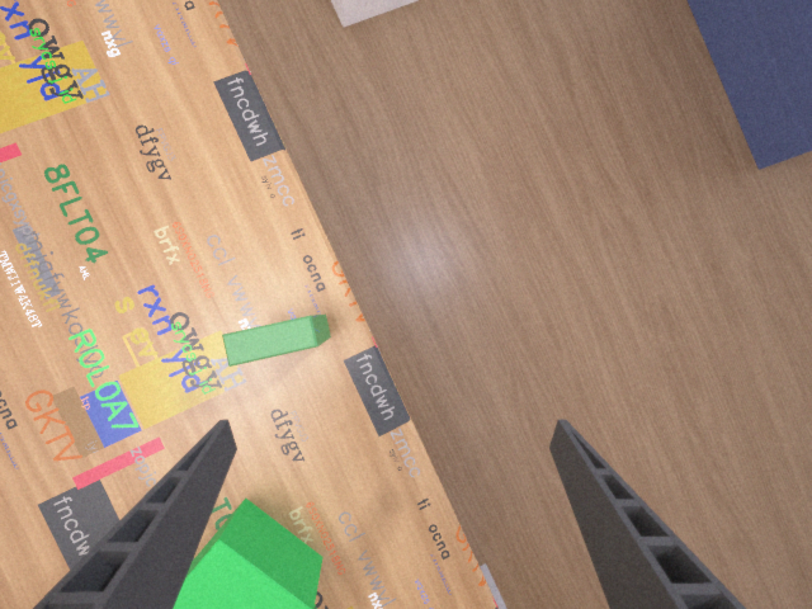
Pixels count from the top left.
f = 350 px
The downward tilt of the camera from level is 83 deg.
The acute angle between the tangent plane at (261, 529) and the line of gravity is 0 deg.
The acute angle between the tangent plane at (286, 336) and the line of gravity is 90 deg.
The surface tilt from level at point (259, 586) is 0 deg.
